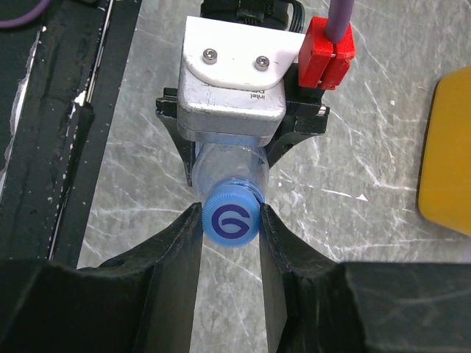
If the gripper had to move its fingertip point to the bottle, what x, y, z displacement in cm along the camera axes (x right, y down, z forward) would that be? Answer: (0.0, -1.9, -0.1)
